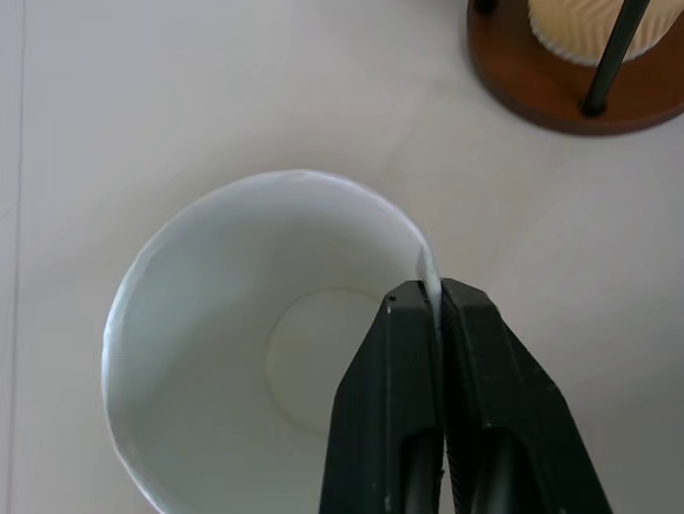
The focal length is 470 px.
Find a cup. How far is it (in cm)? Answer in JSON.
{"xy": [244, 309], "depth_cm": 13.8}
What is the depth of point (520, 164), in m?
0.190
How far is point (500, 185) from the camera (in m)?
0.189
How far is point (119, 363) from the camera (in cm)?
9.8
